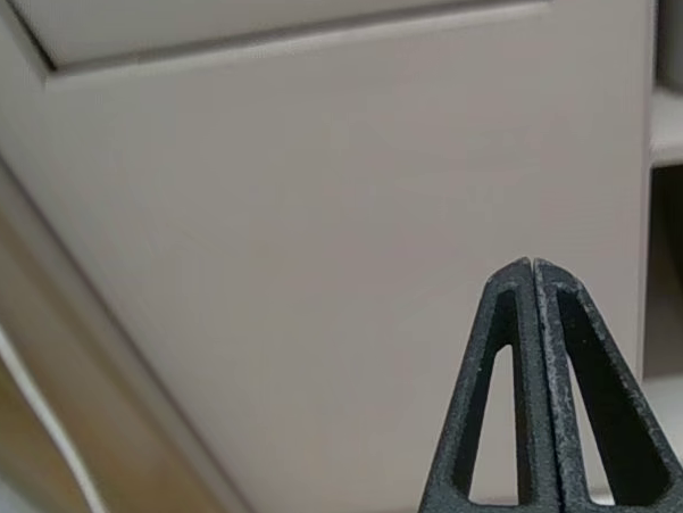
Prompt: Check which of pixel (484, 104) and pixel (664, 338) is farther from the camera.
Response: pixel (664, 338)

Prompt: whether pixel (82, 48) is farther from the viewer than pixel (257, 288)
Response: no

Prompt: Camera-to-pixel (52, 462) range, in m?
Response: 0.626 metres

